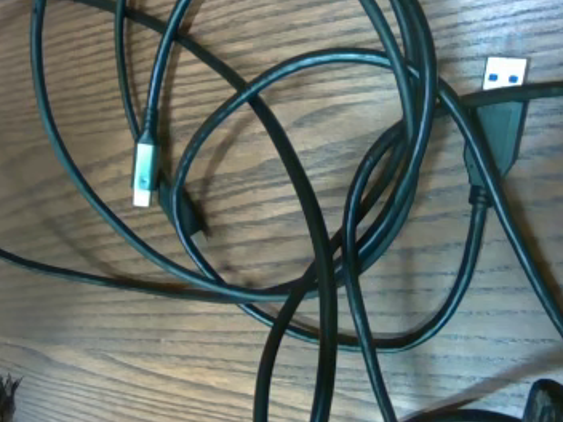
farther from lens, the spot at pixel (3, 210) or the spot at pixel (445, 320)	the spot at pixel (3, 210)
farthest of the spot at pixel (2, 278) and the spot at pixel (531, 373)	the spot at pixel (2, 278)
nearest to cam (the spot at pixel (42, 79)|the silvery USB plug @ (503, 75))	the silvery USB plug @ (503, 75)
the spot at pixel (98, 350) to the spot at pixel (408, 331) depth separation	0.09 m
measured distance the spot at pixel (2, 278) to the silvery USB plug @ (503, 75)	0.30 m
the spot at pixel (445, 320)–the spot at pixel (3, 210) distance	0.25 m
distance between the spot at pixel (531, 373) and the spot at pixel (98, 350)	0.22 m
